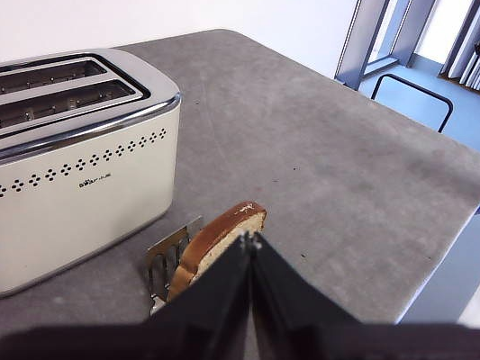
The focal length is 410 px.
Which sideways direction should the gripper take to line up with the toaster?
Left

In which horizontal direction in the image should the gripper be moved to line up with the rack located at <167, 256>?
Left

On screen, must the rack located at <167, 256> move down or up to reach the toaster?
Up

Which horizontal direction in the frame leads the bread to the toaster?
Left

Does a forward translation of 4 inches carry the gripper's fingertips past the point level with the toaster? (Y/N)
N

